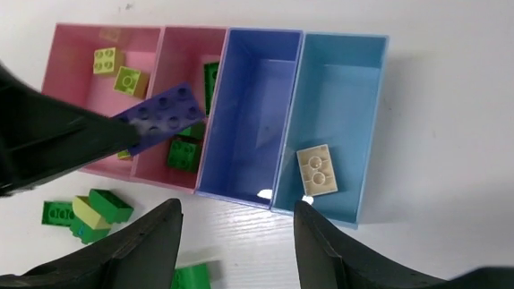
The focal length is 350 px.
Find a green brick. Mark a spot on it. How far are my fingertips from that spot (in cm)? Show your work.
Where the fingertips would meet: at (235, 209), depth ≈ 14.9 cm
Green brick: at (111, 207), depth ≈ 40.5 cm
Ahead = object depth - fingertip depth = 40.5 - 14.9 = 25.6 cm
Right of the fingertips ≈ -15.4 cm
Down from the fingertips ≈ 3.1 cm
Distance = √(ahead² + right² + down²) = √(25.6² + (-15.4)² + 3.1²) = 30.0 cm
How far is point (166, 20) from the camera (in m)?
0.451
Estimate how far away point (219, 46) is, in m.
0.390
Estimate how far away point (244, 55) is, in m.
0.377
